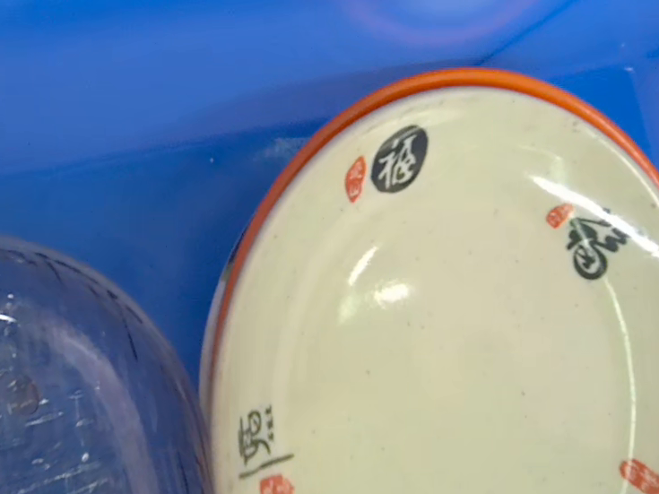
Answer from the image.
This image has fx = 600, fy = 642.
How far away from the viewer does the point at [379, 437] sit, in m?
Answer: About 0.157 m from the camera.
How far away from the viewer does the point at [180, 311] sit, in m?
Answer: About 0.170 m from the camera.
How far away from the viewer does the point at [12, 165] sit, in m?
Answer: About 0.146 m from the camera.
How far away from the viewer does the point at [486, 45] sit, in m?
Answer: About 0.166 m from the camera.
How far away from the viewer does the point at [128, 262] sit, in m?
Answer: About 0.166 m from the camera.
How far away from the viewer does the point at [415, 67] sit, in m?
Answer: About 0.167 m from the camera.
